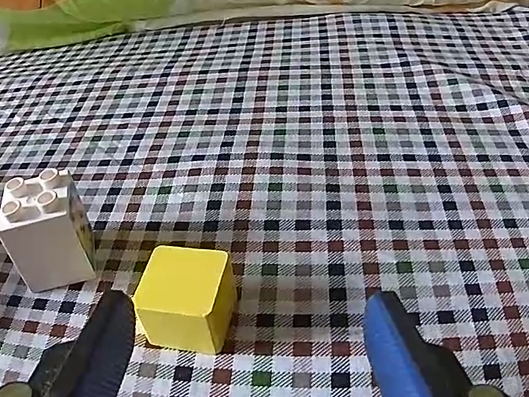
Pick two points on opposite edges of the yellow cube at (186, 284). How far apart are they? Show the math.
Physical size ~ 3.7 cm
Endpoints: (177, 349), (192, 248)
Apparent size = sqrt((192 - 177)**2 + (349 - 248)**2) = 102 px
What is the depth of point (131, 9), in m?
0.372
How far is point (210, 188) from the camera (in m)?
0.232
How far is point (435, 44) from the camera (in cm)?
32.7
